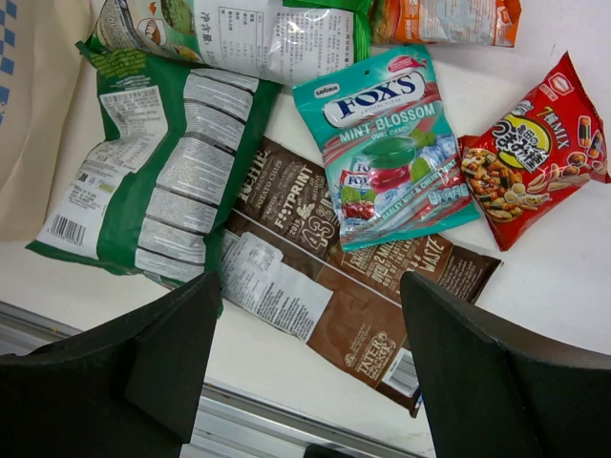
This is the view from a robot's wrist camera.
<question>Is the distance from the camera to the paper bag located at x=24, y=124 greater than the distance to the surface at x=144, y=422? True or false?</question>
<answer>True</answer>
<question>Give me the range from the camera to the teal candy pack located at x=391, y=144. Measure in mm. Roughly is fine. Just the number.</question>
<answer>342</answer>
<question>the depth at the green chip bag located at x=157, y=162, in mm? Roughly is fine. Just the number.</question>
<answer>326</answer>
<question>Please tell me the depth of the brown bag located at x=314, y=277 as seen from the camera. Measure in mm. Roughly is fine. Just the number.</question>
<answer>373</answer>
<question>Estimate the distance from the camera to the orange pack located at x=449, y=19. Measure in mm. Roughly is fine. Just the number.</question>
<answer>311</answer>
